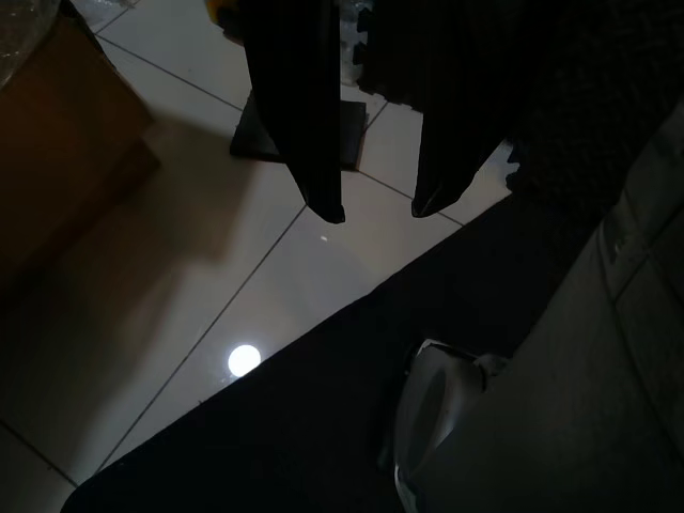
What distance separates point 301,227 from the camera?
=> I'd say 64.7 centimeters.
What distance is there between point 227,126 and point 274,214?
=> The distance is about 21.2 centimeters.
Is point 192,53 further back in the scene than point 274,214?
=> yes
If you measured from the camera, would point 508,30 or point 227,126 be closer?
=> The closer one is point 508,30.
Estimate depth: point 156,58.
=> Close to 79.7 centimeters.
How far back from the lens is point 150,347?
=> Approximately 57.6 centimeters.
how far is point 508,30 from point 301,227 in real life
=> I'd say 59.3 centimeters.
